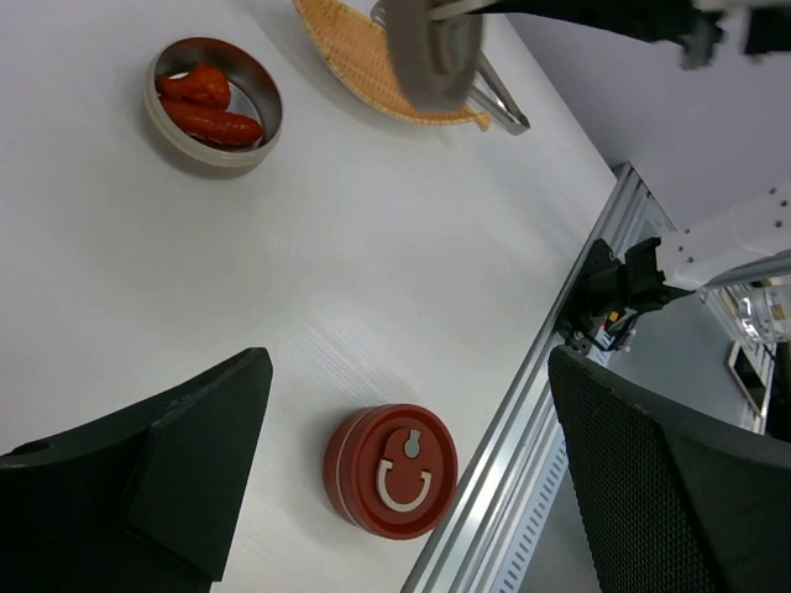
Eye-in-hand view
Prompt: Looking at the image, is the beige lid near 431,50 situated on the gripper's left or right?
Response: Right.

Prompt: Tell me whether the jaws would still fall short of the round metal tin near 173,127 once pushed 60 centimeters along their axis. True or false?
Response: False.

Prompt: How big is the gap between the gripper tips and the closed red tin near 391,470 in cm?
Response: 30.1 centimeters.

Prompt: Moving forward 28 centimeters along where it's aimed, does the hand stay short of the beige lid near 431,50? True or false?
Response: False.

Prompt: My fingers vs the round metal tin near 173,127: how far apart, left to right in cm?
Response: Left by 18.7 centimeters.

